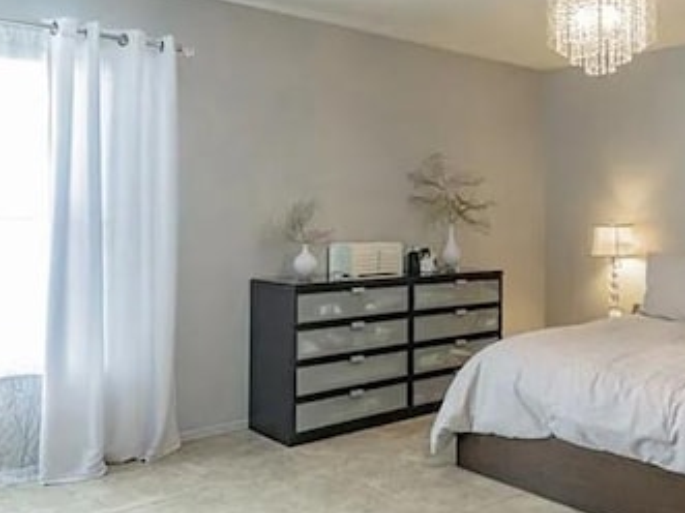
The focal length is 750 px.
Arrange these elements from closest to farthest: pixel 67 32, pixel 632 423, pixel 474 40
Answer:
pixel 632 423, pixel 67 32, pixel 474 40

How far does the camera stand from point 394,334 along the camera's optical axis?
4.53 m

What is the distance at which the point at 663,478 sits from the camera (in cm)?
266

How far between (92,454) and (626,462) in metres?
2.47

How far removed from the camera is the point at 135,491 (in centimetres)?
352

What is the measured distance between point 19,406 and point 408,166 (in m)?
2.67

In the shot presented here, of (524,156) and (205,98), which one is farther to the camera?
(524,156)

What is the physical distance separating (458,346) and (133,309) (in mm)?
2018

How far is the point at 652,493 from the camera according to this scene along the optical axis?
2.70 m

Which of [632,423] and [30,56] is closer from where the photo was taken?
[632,423]

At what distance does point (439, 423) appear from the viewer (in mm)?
3604

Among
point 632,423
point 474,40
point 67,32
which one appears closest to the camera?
point 632,423

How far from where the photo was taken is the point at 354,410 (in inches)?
172

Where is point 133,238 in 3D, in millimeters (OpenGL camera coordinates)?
(-1010, 84, -3928)

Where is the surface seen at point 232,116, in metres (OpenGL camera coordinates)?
(-0.59, 0.78, -4.35)

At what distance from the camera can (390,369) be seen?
4525 mm

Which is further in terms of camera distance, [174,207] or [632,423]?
[174,207]

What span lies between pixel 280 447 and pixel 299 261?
1029mm

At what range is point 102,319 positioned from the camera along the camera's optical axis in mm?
3841

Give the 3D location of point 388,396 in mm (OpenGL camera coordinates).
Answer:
(282, -842, -4516)

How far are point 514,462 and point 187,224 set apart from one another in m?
2.15

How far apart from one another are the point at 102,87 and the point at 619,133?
11.1 ft

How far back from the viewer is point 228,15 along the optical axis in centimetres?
434
